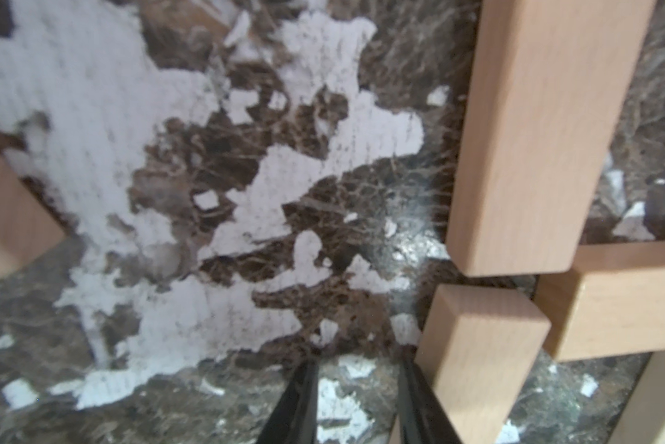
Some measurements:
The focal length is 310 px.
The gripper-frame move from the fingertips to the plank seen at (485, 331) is 3.3 cm right, 2.3 cm up and 0.3 cm back.
